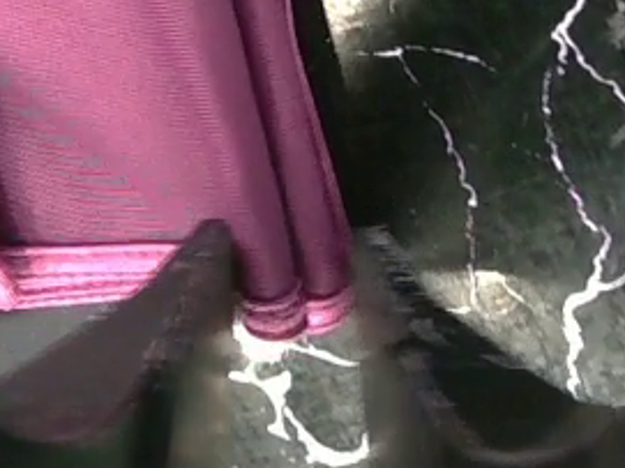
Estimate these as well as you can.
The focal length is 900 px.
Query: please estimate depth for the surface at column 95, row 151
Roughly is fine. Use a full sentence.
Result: Measured from the camera, the surface at column 95, row 151 is 0.15 metres away.
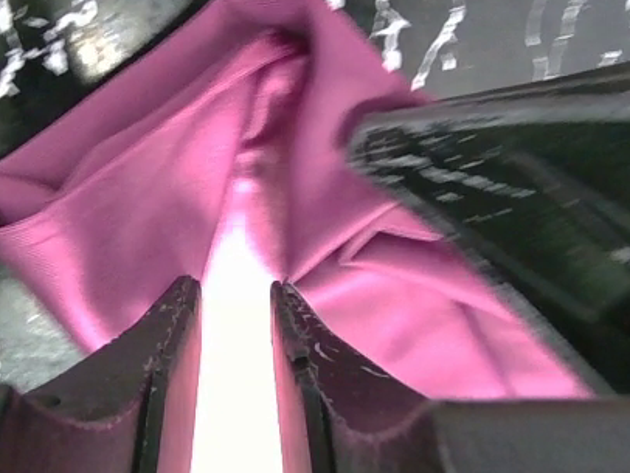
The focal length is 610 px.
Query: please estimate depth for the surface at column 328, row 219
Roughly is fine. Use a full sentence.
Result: Measured from the camera, the surface at column 328, row 219 is 0.15 metres away.
